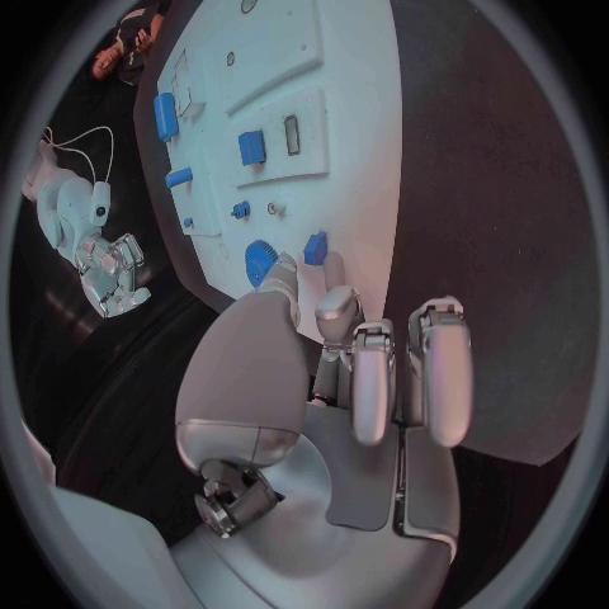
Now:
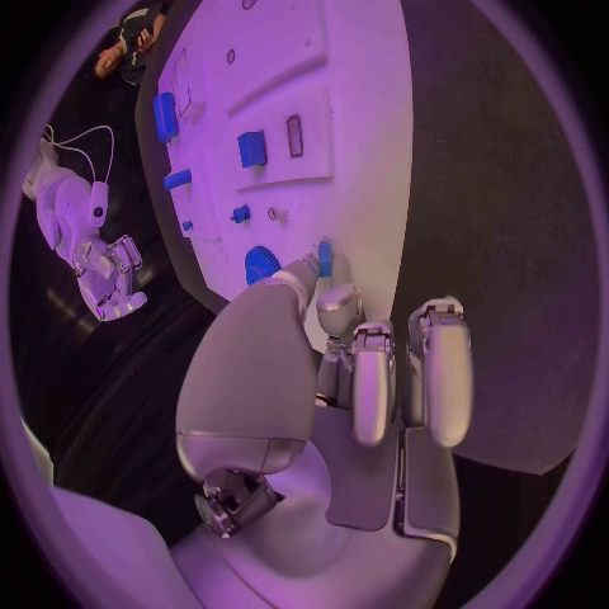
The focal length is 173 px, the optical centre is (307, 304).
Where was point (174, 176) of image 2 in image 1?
[175, 175]
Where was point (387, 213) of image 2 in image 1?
[379, 206]
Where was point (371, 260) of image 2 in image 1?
[365, 251]
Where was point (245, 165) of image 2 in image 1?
[245, 163]
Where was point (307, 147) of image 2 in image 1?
[304, 146]
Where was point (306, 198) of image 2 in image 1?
[303, 193]
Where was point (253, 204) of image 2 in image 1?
[252, 200]
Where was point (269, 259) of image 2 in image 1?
[269, 252]
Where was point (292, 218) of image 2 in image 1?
[290, 213]
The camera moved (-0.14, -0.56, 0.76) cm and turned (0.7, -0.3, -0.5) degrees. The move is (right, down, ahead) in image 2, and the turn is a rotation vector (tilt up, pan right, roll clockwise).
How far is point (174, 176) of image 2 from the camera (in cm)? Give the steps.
In image 1: (175, 175)
Lens distortion: too large to triangulate
Depth by eye ≈ 16.8 cm
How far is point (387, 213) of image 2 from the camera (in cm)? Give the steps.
In image 1: (379, 206)
Lens distortion: too large to triangulate
Depth by eye ≈ 10.7 cm
